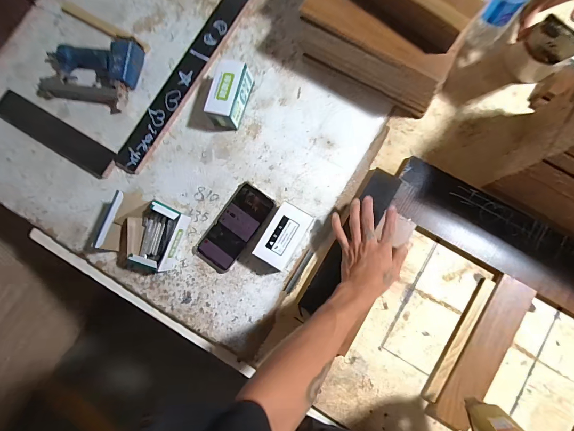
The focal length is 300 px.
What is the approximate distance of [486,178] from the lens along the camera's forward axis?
55.7 cm

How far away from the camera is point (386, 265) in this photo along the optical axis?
0.469m

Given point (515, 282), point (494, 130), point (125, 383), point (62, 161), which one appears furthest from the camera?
point (125, 383)

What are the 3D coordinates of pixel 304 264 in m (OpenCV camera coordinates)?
(0.033, 0.093, 0.561)

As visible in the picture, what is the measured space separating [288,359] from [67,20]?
86.4 cm

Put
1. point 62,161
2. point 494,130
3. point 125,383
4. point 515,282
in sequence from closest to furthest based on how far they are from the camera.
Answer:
point 515,282 → point 494,130 → point 62,161 → point 125,383

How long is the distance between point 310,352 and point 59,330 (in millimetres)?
1160

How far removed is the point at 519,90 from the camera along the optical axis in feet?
1.920

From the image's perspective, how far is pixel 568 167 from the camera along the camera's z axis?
1.309 feet

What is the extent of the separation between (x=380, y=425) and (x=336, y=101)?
602 millimetres

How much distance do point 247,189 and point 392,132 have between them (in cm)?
30.9

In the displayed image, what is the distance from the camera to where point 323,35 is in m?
0.535

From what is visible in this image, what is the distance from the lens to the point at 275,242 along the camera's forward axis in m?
0.516

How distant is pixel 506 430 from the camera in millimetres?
340

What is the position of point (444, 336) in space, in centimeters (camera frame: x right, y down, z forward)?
(28.0, 21.5, 52.7)

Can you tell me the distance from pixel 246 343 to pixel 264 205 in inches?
10.15

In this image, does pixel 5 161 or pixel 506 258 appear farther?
pixel 5 161

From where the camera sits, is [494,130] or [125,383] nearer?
[494,130]

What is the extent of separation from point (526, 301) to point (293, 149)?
498 mm

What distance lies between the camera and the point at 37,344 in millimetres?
1033

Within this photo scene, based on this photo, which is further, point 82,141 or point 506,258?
point 82,141

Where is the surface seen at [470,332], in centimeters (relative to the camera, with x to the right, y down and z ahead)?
(31.9, 20.3, 51.3)

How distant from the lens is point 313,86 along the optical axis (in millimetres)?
610
